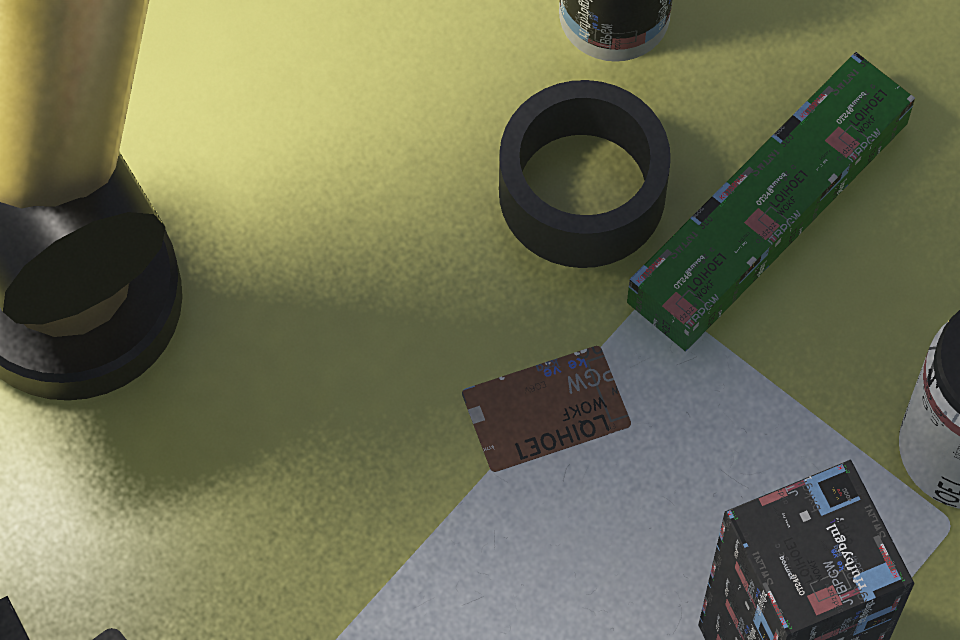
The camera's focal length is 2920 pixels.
Quick one: how much further out is the box at (x=769, y=201) than pixel (x=4, y=15) (meters)? Return JSON.

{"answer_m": 0.29}

Give me the depth of the card at (x=546, y=408). Give it in meters. Return JSON.

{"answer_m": 1.68}

Now find how far the box at (x=769, y=201) is from the card at (x=546, y=408). Give it in meters. Return JSON.

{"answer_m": 0.18}

does pixel (x=776, y=527) exceed 0.78 metres in distance from the camera
Return JSON.

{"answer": true}

Quick one: depth of pixel (x=699, y=222) (meters)? Return JSON.

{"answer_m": 1.69}

Compute the depth of pixel (x=195, y=144) in camera coordinates. Give it in meters. Return JSON.

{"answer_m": 1.75}

